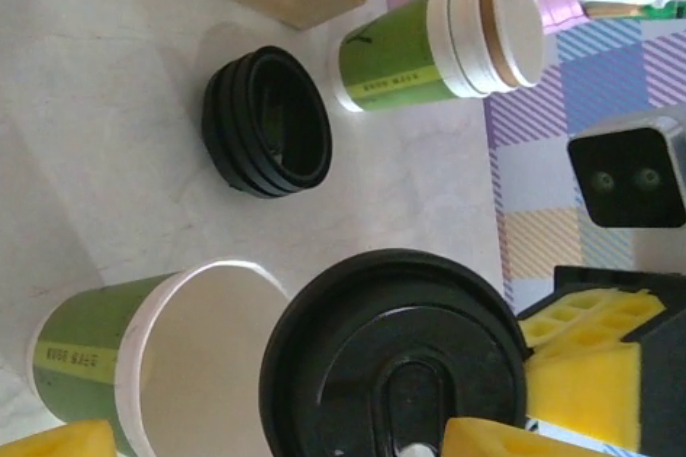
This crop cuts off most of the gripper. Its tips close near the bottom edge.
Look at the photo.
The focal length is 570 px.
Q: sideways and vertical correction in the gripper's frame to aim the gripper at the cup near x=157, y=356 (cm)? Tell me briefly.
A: Go 5.9 centimetres to the left and 11.0 centimetres down.
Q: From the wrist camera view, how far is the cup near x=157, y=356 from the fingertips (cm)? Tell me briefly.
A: I estimate 20.7 centimetres.
